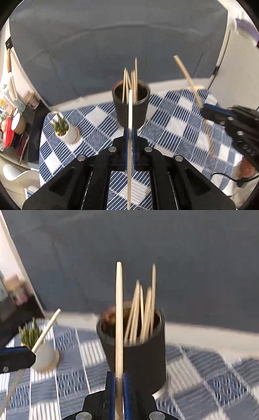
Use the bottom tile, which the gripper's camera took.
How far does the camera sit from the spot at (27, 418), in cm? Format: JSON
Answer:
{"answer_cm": 35.7}
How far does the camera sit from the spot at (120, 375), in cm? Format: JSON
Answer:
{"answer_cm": 12.4}
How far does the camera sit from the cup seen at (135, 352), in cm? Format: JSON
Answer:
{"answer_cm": 28.4}
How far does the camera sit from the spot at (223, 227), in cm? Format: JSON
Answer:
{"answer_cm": 32.8}
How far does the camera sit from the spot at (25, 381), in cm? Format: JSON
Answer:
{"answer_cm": 44.7}
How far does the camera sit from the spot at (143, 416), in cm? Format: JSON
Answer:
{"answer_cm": 7.5}
